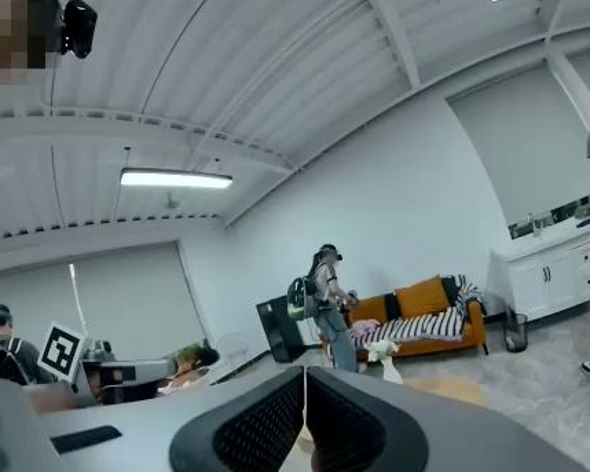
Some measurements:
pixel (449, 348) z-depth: 1.35 metres
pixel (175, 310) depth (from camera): 2.86 metres
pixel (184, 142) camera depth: 1.75 metres
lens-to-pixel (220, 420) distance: 0.05 metres
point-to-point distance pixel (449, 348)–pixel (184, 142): 2.98 metres
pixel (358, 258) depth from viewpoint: 2.56 metres
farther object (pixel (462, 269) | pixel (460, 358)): pixel (462, 269)
